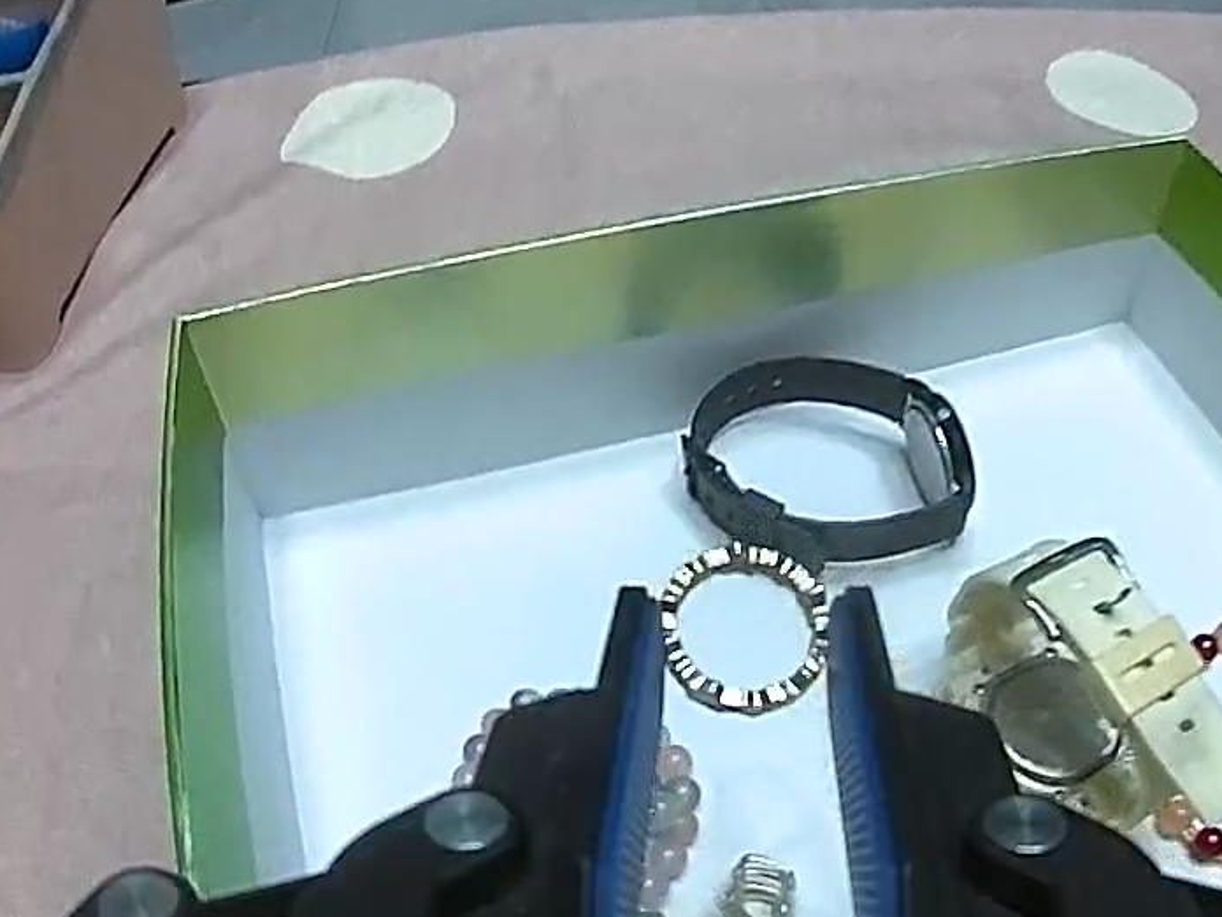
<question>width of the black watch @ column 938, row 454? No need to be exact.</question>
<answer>around 7 cm</answer>
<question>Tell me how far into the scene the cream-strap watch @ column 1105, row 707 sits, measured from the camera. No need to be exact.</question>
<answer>around 18 cm</answer>
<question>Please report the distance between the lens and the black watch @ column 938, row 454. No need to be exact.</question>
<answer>around 26 cm</answer>
